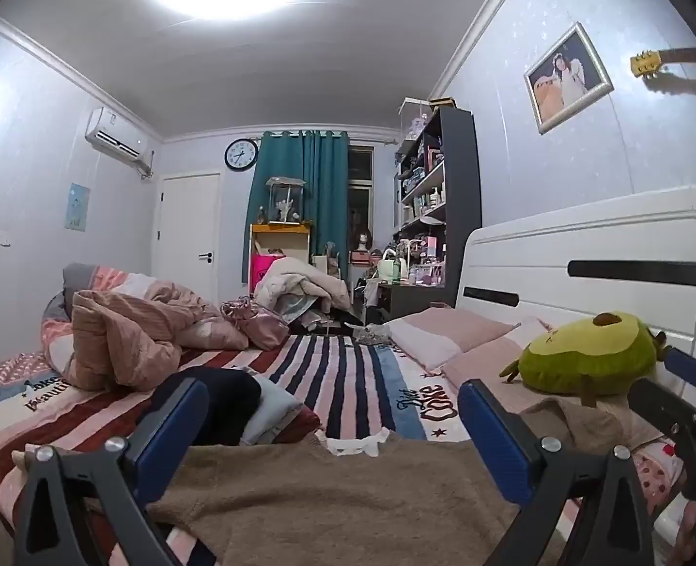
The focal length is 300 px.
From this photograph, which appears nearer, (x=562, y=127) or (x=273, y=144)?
(x=562, y=127)

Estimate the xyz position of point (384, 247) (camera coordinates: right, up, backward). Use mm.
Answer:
(421, 407, -3368)

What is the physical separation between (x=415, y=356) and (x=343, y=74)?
8.016ft

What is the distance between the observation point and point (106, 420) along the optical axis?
0.44m

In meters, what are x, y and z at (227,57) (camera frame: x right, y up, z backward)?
(-0.968, 1.911, -1.804)

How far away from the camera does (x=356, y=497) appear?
35.7cm

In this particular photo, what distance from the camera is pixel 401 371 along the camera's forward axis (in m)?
1.03

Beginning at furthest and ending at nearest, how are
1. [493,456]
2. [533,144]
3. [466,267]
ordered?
[466,267] → [533,144] → [493,456]

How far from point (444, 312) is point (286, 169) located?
8.164 feet

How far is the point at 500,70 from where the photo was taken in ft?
4.21

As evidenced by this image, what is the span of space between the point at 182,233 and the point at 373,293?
2.49 meters

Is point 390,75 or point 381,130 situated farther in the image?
point 381,130

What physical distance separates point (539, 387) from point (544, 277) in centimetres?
55.0

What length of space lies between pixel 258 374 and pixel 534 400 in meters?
0.63

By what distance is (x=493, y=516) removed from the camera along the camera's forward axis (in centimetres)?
27.0

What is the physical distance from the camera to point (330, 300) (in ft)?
7.13

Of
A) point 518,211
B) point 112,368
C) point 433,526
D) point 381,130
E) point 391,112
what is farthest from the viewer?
point 381,130

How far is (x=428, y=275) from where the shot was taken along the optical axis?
2093 millimetres

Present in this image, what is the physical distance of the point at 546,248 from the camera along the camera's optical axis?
957mm

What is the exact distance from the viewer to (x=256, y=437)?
46.0cm

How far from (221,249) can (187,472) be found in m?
3.18

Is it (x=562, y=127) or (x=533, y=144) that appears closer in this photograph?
(x=562, y=127)

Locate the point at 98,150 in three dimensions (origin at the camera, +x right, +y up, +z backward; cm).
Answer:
(-236.6, 131.4, -187.4)
